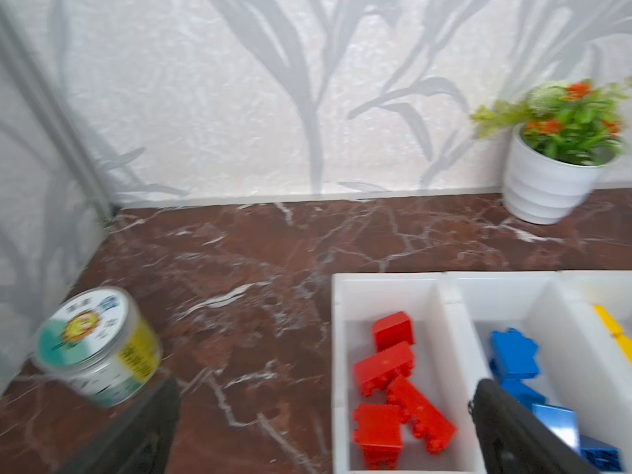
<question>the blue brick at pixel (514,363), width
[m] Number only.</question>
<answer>0.039</answer>
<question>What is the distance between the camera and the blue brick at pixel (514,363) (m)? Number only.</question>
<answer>0.299</answer>
